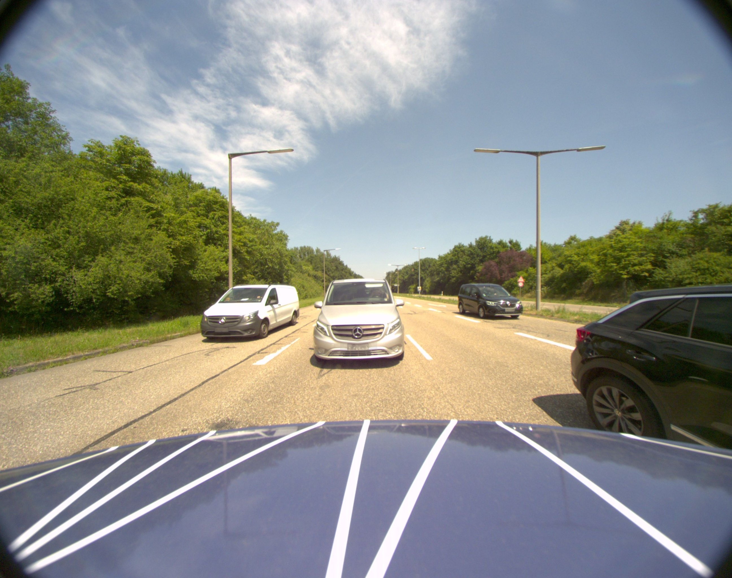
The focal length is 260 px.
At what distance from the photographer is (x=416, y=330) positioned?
10203 millimetres

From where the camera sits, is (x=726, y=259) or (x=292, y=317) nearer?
(x=292, y=317)

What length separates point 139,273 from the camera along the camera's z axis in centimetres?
987

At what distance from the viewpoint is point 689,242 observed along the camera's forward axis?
895 inches

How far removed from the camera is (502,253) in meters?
44.3

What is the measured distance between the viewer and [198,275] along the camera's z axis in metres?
15.2

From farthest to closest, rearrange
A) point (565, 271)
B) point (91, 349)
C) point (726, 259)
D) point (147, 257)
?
point (565, 271)
point (726, 259)
point (147, 257)
point (91, 349)

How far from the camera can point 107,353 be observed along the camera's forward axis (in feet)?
22.3

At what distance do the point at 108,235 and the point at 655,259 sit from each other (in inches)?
1529

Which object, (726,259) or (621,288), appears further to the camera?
(621,288)

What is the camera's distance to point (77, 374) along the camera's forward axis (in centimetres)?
542

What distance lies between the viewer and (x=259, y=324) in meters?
8.10

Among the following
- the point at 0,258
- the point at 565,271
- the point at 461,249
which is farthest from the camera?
the point at 461,249

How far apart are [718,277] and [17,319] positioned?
39.4m

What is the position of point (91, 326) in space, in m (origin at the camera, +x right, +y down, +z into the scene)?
(-12.48, 1.55, 11.63)

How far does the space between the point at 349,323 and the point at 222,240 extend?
18.9 m

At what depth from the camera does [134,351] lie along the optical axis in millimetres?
7312

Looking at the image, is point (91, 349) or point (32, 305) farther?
point (32, 305)

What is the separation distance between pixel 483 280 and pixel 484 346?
5170 centimetres

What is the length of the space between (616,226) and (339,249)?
43.1 metres

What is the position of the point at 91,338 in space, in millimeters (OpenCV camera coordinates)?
(-9054, 1530, 8424)

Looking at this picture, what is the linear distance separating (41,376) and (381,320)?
7123 millimetres

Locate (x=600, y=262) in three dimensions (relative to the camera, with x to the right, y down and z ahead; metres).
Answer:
(22.62, -2.90, 24.94)
